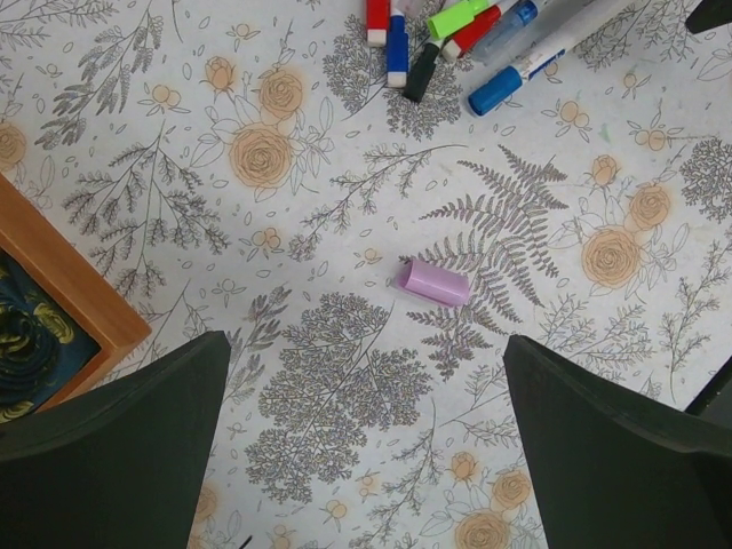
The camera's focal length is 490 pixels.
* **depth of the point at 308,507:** 342 millimetres
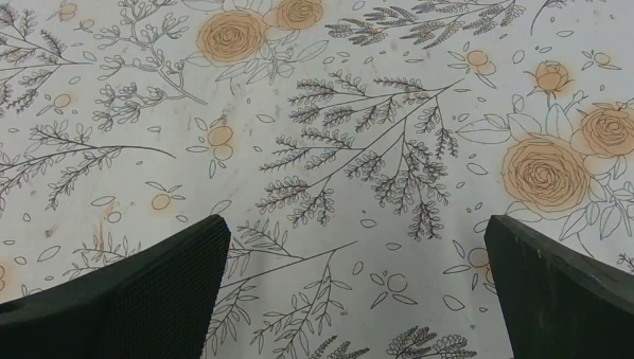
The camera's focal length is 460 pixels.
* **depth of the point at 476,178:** 205 millimetres
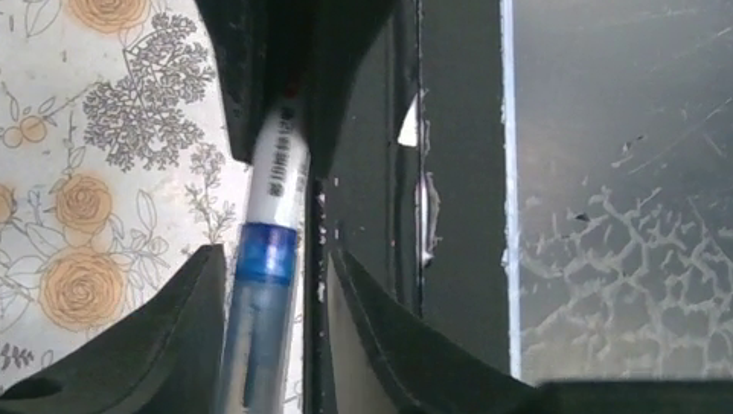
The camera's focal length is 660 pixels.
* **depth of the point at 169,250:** 321 millimetres
